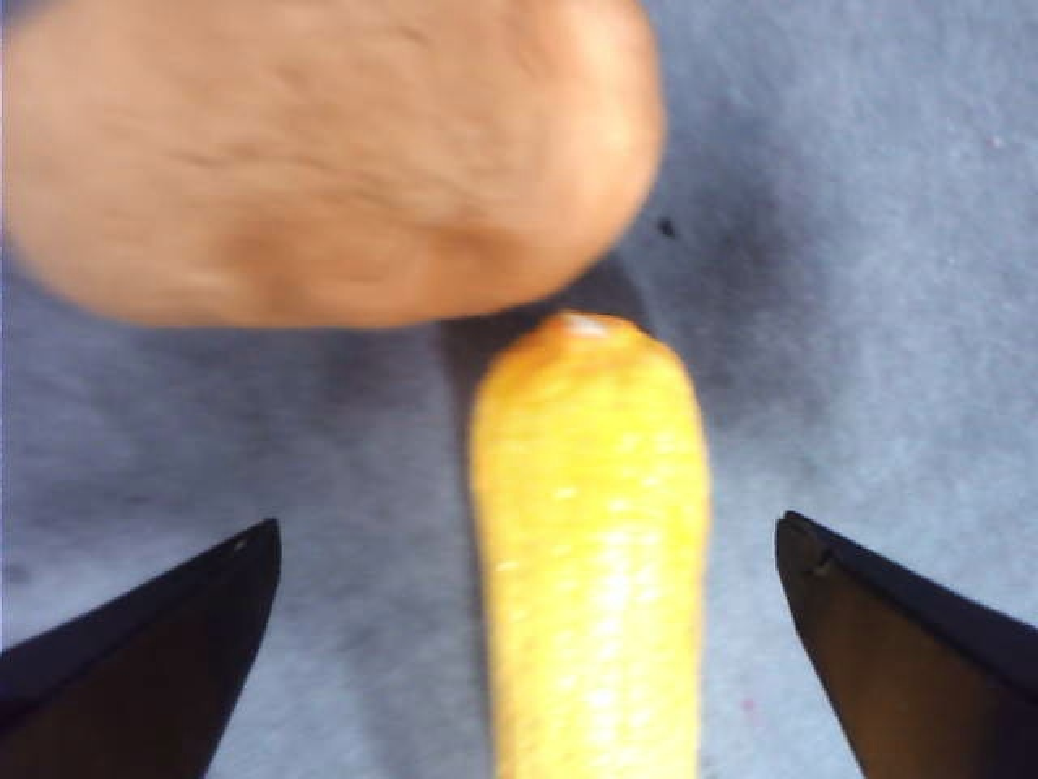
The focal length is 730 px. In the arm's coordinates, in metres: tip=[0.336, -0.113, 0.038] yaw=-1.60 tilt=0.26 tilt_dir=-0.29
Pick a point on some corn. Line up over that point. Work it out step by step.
Corn: at (592, 554)
Going straight down, the gripper lands at: (530, 539)
Error right in the picture ≈ 0.009 m
Error up in the picture ≈ 0.001 m
Picture right, in the arm's axes = (cos(yaw), sin(yaw)) = (cos(-1.60), sin(-1.60)) = (-0.029, -1.000)
Picture up, in the arm's axes = (-sin(yaw), cos(yaw)) = (1.000, -0.029)
Move = error right × picture right + error up × picture up = 0.009 × (-0.029, -1.000) + 0.001 × (1.000, -0.029) = (0.001, -0.009) m
Goal = tip + move = (0.336, -0.113) + (0.001, -0.009) = (0.337, -0.122) m
Distance to move = √(0.001² + (-0.009)²) = 0.009 m
Lined up before the move (within 0.02 m)? 0.009 < 0.02, so yes
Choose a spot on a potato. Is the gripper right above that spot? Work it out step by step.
Potato: at (326, 154)
Going straight down, the gripper lands at: (530, 539)
Error right in the picture ≈ -0.028 m
Error up in the picture ≈ 0.060 m
Picture right, in the arm's axes = (cos(yaw), sin(yaw)) = (cos(-1.60), sin(-1.60)) = (-0.029, -1.000)
Picture up, in the arm's axes = (-sin(yaw), cos(yaw)) = (1.000, -0.029)
Move = error right × picture right + error up × picture up = -0.028 × (-0.029, -1.000) + 0.060 × (1.000, -0.029) = (0.061, 0.026) m
Goal = tip + move = (0.336, -0.113) + (0.061, 0.026) = (0.397, -0.087) m
Distance to move = √(0.061² + 0.026²) = 0.066 m
Lined up (within 0.02 m)? 0.066 ≥ 0.02, so no
